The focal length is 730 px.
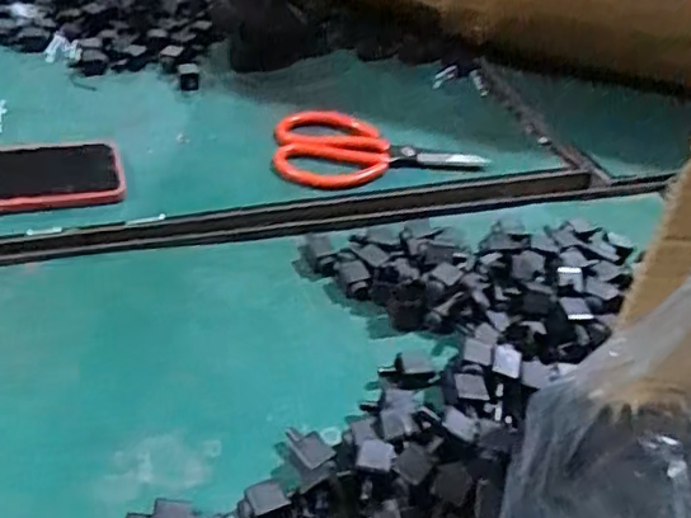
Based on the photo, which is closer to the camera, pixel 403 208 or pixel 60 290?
pixel 60 290

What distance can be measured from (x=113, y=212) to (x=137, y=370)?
0.141 meters

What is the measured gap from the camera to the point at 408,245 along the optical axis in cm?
52.1

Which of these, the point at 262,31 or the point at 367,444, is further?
the point at 262,31

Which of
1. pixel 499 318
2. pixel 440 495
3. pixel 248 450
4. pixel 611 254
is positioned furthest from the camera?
pixel 611 254

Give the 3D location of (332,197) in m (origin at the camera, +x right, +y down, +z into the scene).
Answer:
(-0.010, -0.048, 0.567)

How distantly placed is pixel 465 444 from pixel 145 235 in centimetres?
26.2

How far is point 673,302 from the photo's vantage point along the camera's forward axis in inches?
12.19

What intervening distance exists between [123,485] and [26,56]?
0.380m

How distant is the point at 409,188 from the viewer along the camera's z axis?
57.8 cm

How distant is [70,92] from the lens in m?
0.591

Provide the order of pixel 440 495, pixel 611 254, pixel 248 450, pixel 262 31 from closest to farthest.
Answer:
pixel 440 495
pixel 248 450
pixel 611 254
pixel 262 31

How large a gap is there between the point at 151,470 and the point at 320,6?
39.8cm

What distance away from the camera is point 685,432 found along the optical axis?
0.386 m

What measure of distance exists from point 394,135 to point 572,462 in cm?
32.5

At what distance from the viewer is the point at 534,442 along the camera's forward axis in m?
0.347

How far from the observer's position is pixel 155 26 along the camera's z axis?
2.073ft

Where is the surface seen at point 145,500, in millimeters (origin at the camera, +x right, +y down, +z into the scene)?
(-105, 127, 385)

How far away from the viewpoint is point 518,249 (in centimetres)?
52.8

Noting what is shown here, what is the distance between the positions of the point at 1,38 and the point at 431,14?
1.196 feet

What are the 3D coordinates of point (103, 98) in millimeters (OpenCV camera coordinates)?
(-198, -131, 600)

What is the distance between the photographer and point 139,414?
0.423 metres
